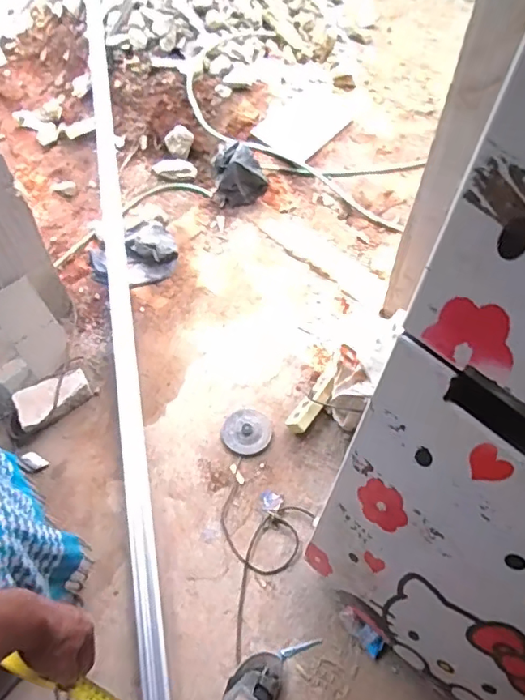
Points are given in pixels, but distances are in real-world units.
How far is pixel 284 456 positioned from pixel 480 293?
1063mm

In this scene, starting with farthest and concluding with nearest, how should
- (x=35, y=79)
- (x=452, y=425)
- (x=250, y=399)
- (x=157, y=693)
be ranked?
1. (x=35, y=79)
2. (x=250, y=399)
3. (x=157, y=693)
4. (x=452, y=425)

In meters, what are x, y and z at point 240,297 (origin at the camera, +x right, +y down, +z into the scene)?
(-0.073, -0.172, 1.737)

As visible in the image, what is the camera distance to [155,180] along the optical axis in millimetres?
2294

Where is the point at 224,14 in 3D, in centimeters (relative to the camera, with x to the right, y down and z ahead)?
(-16.4, -142.8, 224.2)

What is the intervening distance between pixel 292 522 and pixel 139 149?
1732mm

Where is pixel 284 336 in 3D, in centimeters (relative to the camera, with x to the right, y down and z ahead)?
(7.0, -4.2, 165.3)

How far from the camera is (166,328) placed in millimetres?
1659

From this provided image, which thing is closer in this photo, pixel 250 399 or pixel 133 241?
pixel 250 399

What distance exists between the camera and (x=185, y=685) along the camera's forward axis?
1.153 m

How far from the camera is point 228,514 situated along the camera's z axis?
1350 mm

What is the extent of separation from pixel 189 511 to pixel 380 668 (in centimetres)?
56.3

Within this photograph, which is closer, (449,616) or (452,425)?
(452,425)

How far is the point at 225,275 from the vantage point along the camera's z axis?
1778 millimetres

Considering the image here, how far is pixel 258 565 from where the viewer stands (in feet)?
4.195

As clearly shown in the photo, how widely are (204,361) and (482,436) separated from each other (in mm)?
1127

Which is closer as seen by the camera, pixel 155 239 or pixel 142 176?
pixel 155 239

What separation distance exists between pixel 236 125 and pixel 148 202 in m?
0.482

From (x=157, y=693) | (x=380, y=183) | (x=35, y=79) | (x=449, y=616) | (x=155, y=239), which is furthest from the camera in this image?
(x=35, y=79)

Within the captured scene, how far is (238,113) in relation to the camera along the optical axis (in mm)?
2189

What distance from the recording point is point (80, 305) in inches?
65.64

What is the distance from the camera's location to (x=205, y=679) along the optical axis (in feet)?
3.794

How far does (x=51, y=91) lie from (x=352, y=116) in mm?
1381
